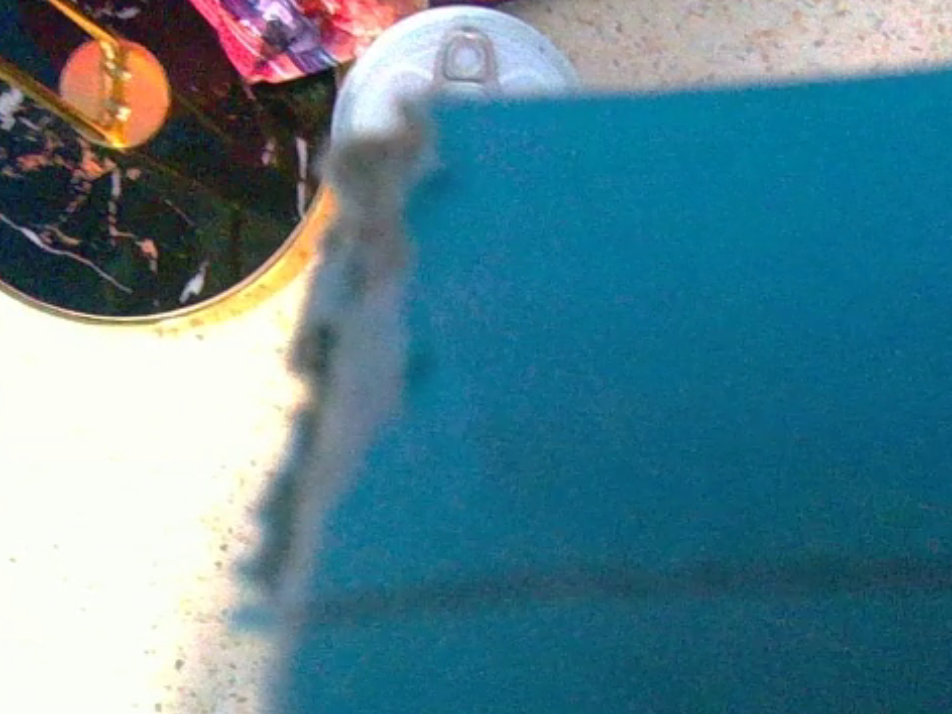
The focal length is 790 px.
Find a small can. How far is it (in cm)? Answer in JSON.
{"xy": [477, 53], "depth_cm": 22.4}
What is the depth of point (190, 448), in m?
0.292
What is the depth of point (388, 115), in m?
0.223
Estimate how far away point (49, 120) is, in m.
0.260
